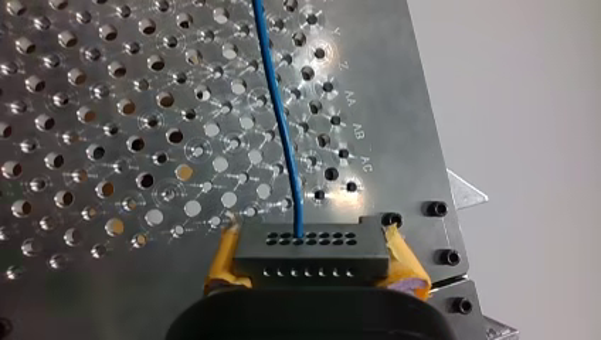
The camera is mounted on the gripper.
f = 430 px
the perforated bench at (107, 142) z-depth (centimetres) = 22.2
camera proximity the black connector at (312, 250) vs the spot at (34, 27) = black connector at (312, 250)
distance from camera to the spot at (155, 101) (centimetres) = 22.8
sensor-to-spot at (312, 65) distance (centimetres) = 24.6
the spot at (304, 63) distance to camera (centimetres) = 24.5
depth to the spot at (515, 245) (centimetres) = 29.6
